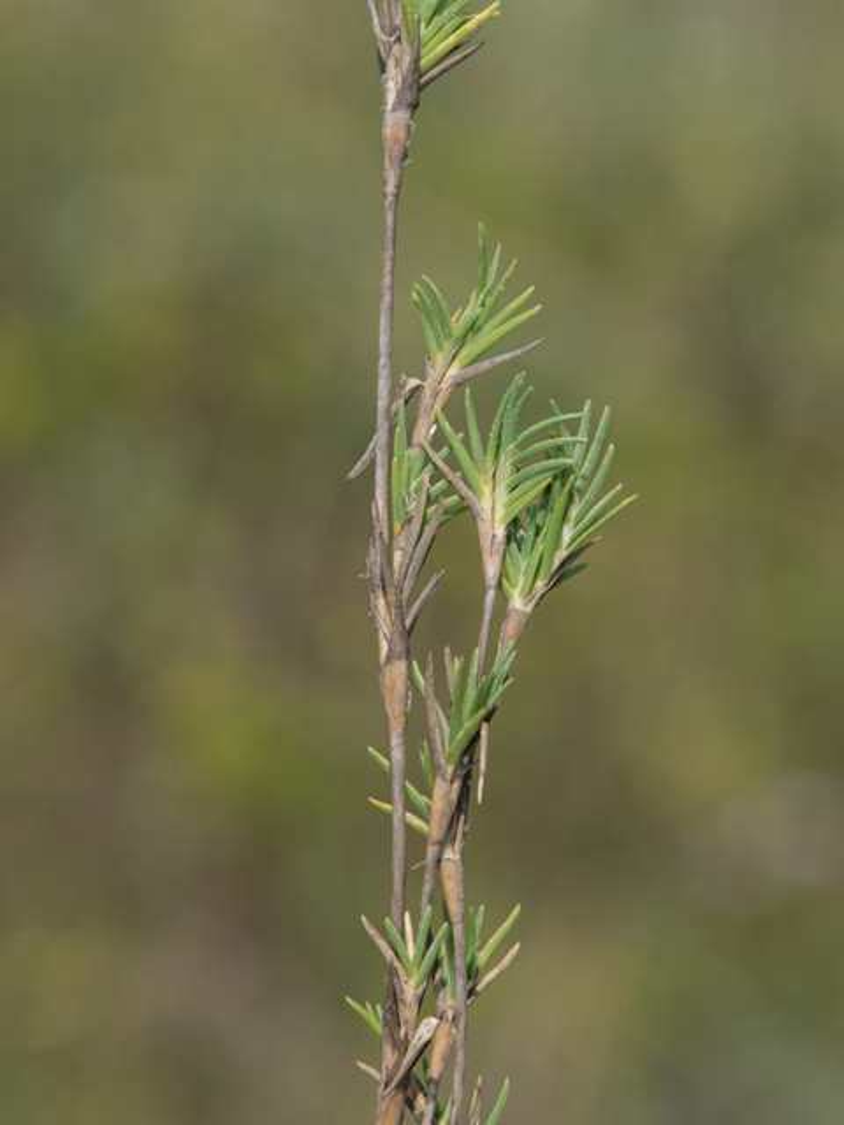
* **the leaf cluster @ (x=472, y=319) real width:** 1.3cm
* **depth to the leaf cluster @ (x=472, y=319):** 14.3cm
